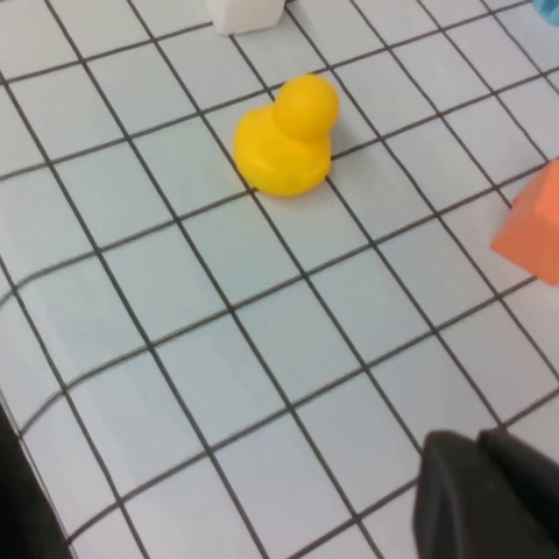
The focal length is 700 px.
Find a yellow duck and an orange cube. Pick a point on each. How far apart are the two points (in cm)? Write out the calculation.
Yellow duck: pixel (289, 138), depth ≈ 38.0 cm
Orange cube: pixel (540, 225), depth ≈ 38.1 cm
Difference across the image ≈ 14.3 cm
Depth difference = 38.1 − 38.0 = 0.1 cm
Total distance = √(difference across the image² + depth difference²) = √(14.3² + 0.1²) = 14.3 cm
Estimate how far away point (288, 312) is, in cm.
37.6
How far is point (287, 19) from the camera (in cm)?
46.7
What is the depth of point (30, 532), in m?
1.08
